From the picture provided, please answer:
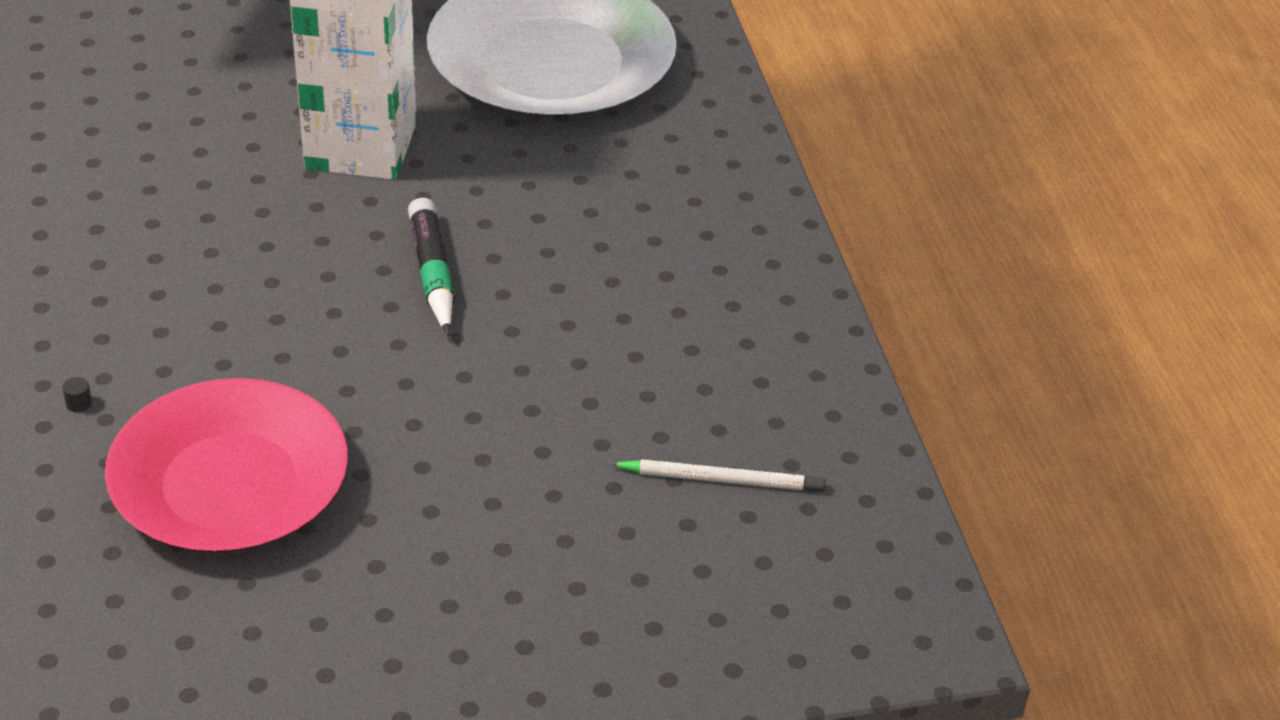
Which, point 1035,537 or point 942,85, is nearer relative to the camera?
point 1035,537

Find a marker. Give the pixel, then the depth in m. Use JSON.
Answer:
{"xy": [432, 260], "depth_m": 1.410}

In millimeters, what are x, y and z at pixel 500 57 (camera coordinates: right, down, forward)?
(-105, -228, 1606)

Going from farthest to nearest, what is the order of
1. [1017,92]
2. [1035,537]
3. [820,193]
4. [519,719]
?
[1017,92], [820,193], [1035,537], [519,719]

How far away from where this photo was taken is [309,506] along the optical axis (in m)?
1.248

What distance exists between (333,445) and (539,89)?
0.404 metres

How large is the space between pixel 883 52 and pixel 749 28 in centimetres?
17.9

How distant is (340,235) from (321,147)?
7.5cm

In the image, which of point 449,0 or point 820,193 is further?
point 820,193

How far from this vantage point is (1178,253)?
250.0 centimetres

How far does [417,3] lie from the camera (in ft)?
5.451

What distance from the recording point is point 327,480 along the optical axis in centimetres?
126.3

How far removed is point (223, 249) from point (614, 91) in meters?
0.318

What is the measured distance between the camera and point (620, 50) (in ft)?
5.311

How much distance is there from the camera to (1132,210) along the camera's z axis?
100.60 inches

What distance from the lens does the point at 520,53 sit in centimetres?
161.1

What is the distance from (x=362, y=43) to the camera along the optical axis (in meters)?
1.423

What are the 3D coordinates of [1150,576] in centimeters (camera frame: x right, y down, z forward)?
(51.0, 21.6, 212.8)
